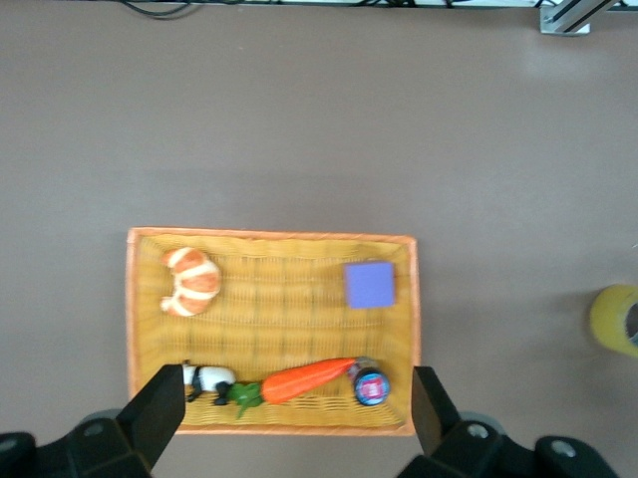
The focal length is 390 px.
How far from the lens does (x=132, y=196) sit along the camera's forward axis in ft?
1.901

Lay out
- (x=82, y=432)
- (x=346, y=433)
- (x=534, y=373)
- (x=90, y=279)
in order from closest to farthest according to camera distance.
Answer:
1. (x=82, y=432)
2. (x=346, y=433)
3. (x=90, y=279)
4. (x=534, y=373)

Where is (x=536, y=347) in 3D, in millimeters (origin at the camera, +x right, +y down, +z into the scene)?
(348, 168, 622)

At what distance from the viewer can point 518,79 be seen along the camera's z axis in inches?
24.31

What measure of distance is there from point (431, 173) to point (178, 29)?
44.6 cm

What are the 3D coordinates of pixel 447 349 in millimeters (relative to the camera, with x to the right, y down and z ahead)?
(198, 168, 612)

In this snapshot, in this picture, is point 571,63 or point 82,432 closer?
point 82,432

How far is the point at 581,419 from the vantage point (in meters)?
0.627

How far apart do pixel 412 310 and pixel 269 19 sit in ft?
1.602

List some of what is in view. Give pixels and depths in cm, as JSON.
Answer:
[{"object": "tray", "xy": [413, 299], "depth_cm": 54.0}]

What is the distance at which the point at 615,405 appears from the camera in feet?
2.070

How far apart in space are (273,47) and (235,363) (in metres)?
0.489

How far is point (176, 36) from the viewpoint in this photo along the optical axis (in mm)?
582

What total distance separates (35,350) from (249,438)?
34.8 cm

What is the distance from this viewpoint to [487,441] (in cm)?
10.0

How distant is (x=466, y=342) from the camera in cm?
61.4

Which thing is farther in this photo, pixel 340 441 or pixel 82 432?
pixel 340 441

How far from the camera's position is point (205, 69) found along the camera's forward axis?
0.585m
